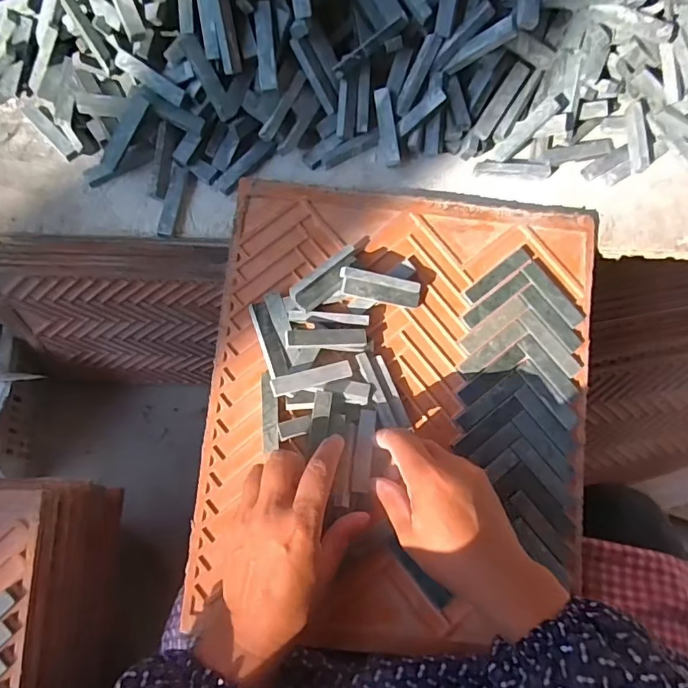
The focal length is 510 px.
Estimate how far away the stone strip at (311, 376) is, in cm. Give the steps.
Edges: (271, 389), (352, 369)
Actual size ~ 6.2 cm
Size in pixels = sqrt((352 - 271)**2 + (389 - 369)**2) = 83 px
Distance from the camera = focal length * actual size / size in pixels = 510 * 6.2 / 83 = 38.1 cm
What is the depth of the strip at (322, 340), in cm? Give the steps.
Edges: (287, 338), (367, 340)
Actual size ~ 6.1 cm
Size in pixels = sqrt((367 - 287)**2 + (340 - 338)**2) = 80 px
Distance from the camera = focal length * actual size / size in pixels = 510 * 6.1 / 80 = 38.9 cm
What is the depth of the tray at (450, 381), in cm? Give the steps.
Edges: (393, 193), (396, 654)
Actual size ~ 35.4 cm
Size in pixels = sqrt((396 - 393)**2 + (654 - 193)**2) = 461 px
Distance from the camera = focal length * actual size / size in pixels = 510 * 35.4 / 461 = 39.2 cm
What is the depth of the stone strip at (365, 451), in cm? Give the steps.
Edges: (368, 409), (360, 493)
Actual size ~ 6.4 cm
Size in pixels = sqrt((368 - 360)**2 + (493 - 409)**2) = 84 px
Distance from the camera = focal length * actual size / size in pixels = 510 * 6.4 / 84 = 38.9 cm
